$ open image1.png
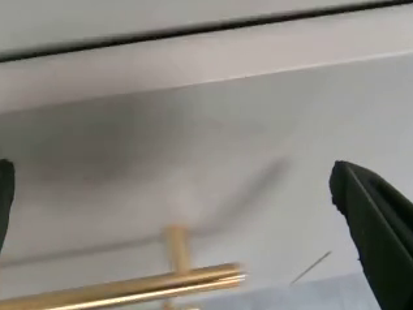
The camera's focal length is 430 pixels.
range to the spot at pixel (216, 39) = 16 cm
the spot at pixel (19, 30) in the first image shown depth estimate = 13 cm
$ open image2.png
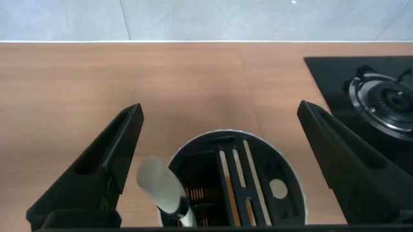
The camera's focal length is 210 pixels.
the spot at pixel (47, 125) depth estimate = 42 cm
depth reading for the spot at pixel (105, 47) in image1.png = 15 cm
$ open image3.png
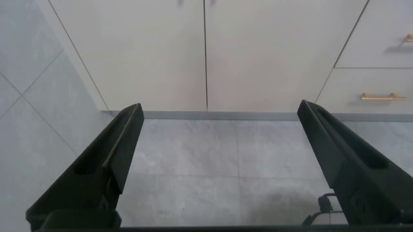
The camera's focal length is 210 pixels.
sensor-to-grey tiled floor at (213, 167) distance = 85 cm
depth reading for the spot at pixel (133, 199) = 77 cm
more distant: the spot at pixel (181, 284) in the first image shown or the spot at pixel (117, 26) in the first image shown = The spot at pixel (181, 284) in the first image shown
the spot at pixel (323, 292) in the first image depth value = 69 cm
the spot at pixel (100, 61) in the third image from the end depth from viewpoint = 14 cm
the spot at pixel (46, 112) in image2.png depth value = 44 cm
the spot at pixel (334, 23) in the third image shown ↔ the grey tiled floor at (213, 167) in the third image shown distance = 63 cm
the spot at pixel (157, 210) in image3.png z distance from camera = 74 cm
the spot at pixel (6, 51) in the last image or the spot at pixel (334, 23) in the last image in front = The spot at pixel (6, 51) in the last image
